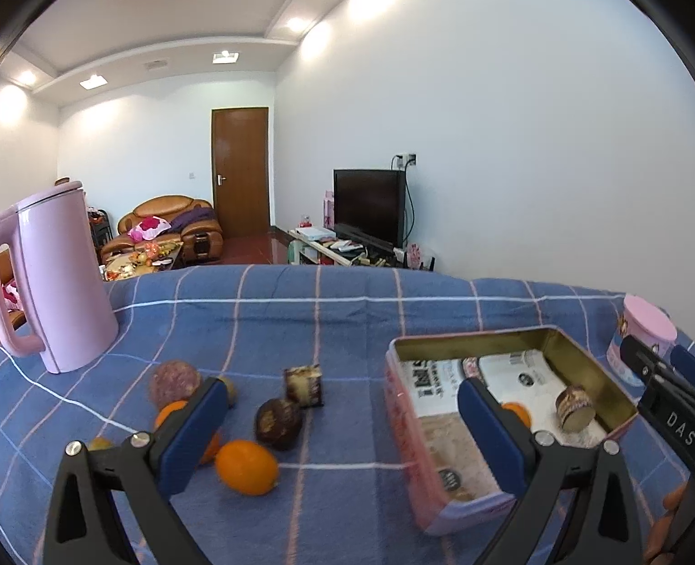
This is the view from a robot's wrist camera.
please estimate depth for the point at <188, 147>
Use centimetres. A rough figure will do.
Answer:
about 324 cm
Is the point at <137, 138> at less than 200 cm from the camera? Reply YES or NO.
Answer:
NO
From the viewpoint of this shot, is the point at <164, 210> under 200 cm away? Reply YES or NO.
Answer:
NO
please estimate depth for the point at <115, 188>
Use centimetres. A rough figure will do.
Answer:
about 278 cm
